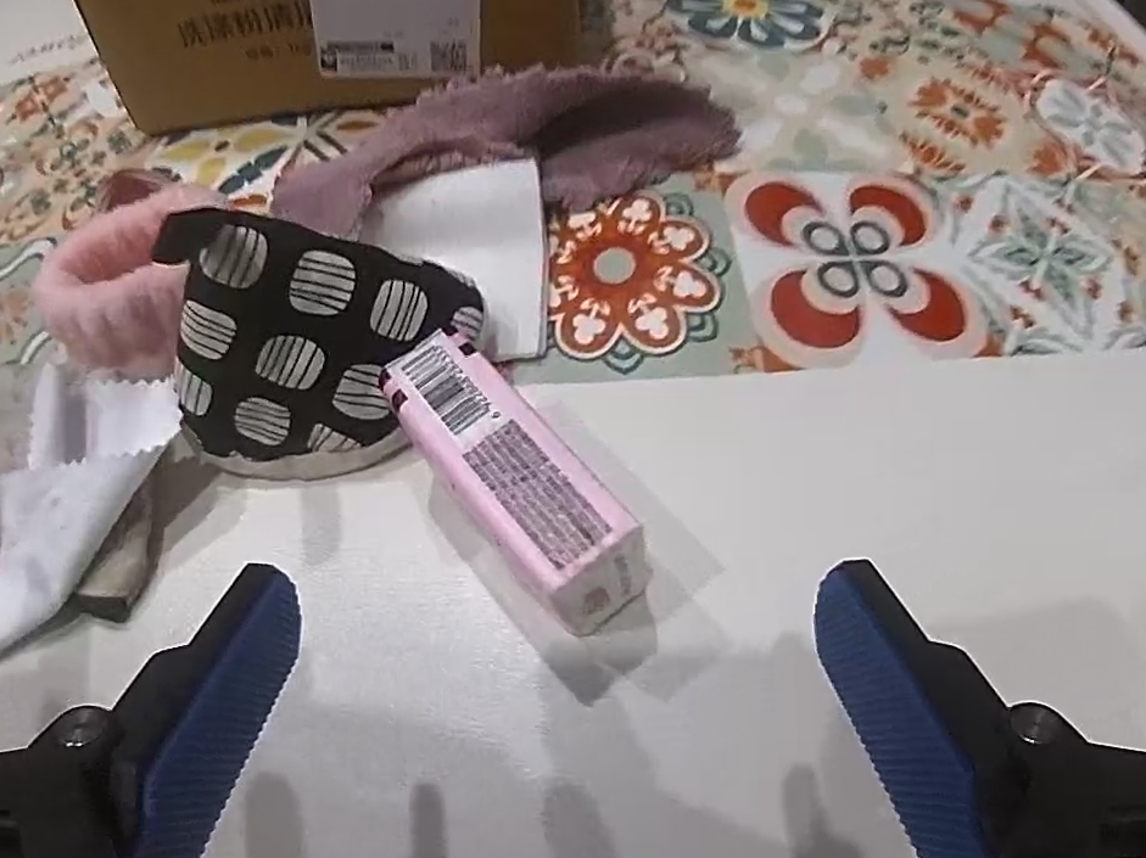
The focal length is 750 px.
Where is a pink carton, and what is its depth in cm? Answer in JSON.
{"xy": [519, 487], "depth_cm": 15.9}
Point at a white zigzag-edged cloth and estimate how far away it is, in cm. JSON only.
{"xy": [56, 517], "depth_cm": 18.5}
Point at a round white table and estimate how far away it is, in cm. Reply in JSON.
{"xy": [1032, 499], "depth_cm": 20.0}
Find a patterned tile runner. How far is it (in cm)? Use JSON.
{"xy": [971, 207], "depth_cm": 27.6}
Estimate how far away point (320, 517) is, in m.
0.213
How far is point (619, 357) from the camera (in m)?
0.241
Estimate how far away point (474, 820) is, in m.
0.162
